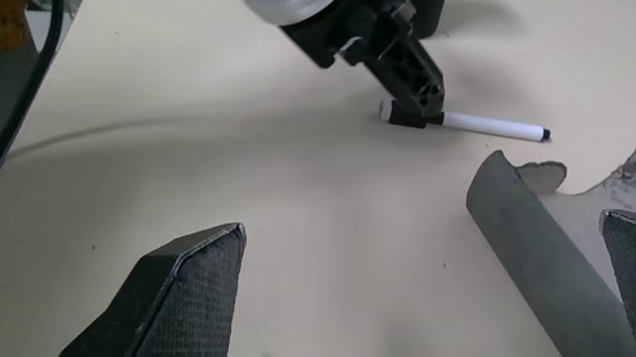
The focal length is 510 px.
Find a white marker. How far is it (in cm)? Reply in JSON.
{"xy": [392, 113], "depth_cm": 30.6}
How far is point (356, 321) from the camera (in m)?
0.207
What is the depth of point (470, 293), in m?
0.227
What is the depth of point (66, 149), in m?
0.262
